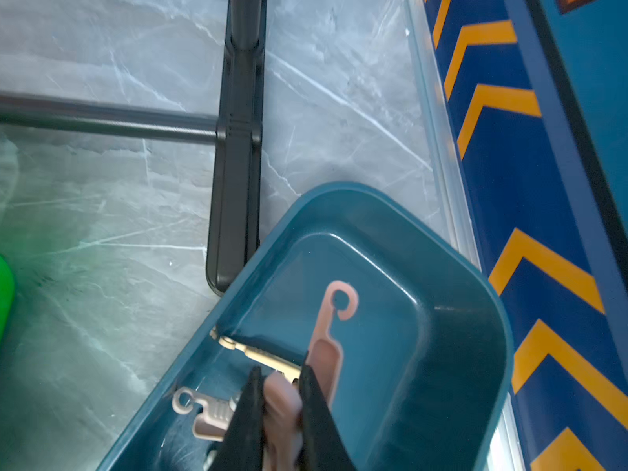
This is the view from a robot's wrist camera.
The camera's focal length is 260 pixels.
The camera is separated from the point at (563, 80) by 259mm.
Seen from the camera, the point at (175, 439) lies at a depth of 170mm.
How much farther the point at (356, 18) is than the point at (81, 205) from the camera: 124mm.
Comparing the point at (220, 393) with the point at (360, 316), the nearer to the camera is the point at (220, 393).
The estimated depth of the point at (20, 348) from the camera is 158mm.
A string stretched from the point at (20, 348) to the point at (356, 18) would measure 425mm.
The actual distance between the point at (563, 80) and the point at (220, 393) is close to 376mm.
